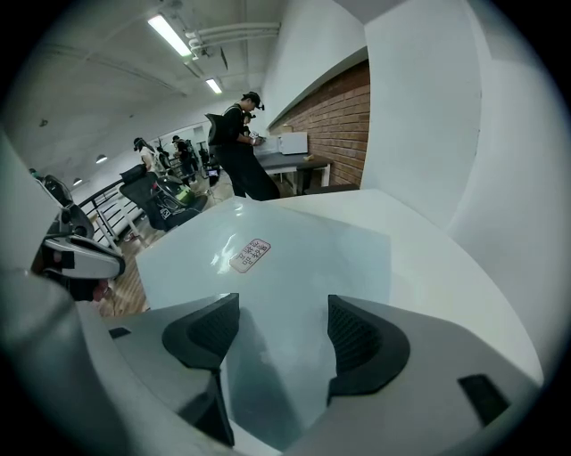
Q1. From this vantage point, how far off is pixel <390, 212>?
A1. ~316 millimetres

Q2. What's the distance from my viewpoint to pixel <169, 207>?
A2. ~968 millimetres

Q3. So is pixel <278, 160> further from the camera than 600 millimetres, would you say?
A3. yes

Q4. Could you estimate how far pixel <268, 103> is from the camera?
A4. ~2397 millimetres

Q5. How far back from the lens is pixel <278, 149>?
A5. ~1705 millimetres

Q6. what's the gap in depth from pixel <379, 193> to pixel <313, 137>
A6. ~858 millimetres

